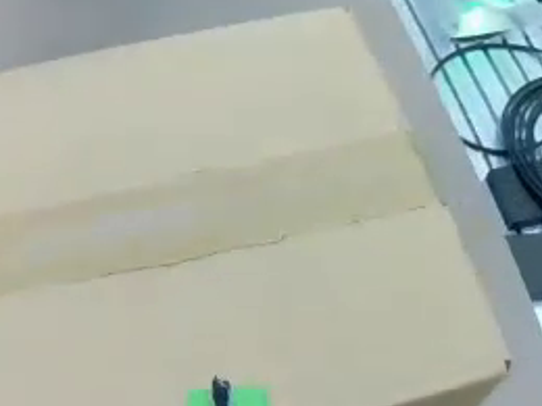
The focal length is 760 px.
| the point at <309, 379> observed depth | 34.3cm |
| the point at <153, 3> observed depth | 61.4cm |
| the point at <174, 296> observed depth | 36.0cm |
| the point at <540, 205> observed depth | 68.0cm |
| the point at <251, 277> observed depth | 36.7cm |
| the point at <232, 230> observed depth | 38.0cm |
